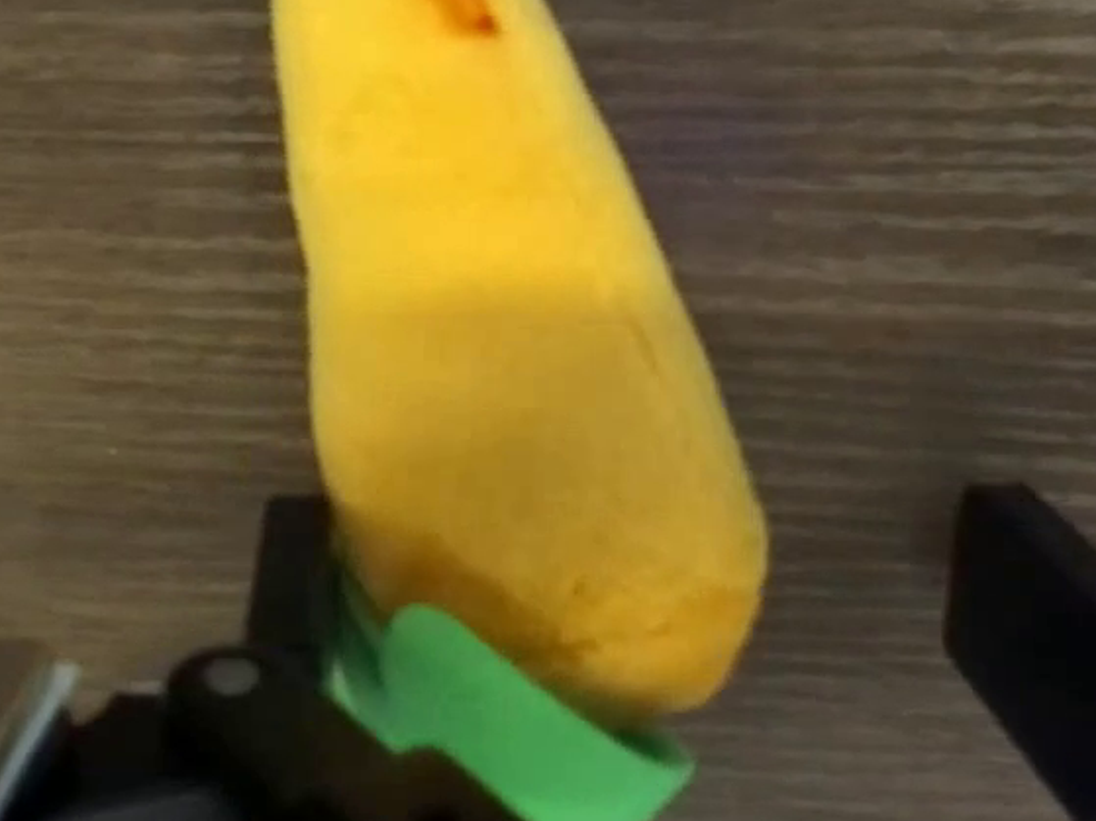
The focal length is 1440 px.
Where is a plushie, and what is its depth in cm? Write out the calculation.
Position in the image: (508, 238)
Edge pixels: (306, 268), (621, 153)
Apparent size = sqrt((621 - 306)^2 + (268 - 153)^2) = 335 px
Physical size ≈ 3.5 cm
Depth = focal length * physical size / apparent size = 1440 * 3.5 / 335 = 15.0 cm
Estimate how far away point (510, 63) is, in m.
0.14
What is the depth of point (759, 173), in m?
0.17
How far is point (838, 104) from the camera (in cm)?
16.8
